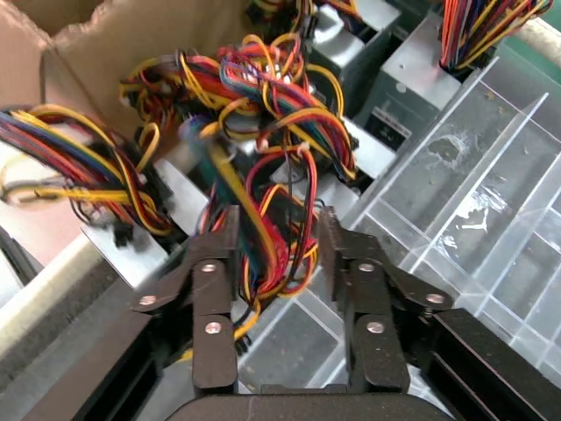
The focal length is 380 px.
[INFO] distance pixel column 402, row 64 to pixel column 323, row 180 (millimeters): 130
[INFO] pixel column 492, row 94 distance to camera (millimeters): 522
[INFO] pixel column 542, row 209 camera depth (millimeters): 439
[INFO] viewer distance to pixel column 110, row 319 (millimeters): 388
